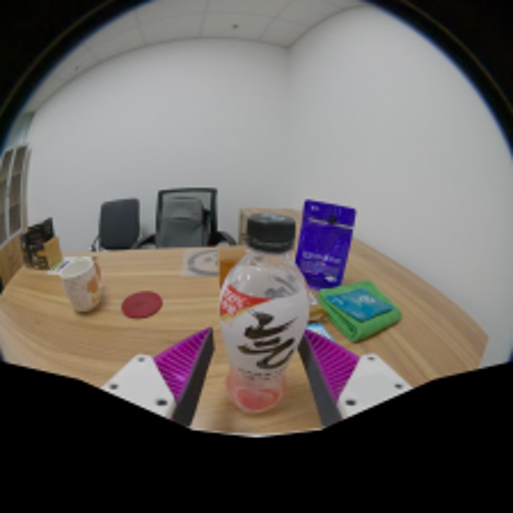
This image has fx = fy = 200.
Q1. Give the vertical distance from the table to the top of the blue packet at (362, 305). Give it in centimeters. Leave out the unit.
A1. 3.3

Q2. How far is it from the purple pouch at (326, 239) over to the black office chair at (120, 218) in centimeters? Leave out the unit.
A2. 147.0

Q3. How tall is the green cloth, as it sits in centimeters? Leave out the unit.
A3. 2.8

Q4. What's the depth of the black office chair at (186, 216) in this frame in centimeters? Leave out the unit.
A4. 113.9

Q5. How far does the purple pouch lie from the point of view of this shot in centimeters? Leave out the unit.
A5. 42.0

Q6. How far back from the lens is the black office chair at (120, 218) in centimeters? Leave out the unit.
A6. 124.5

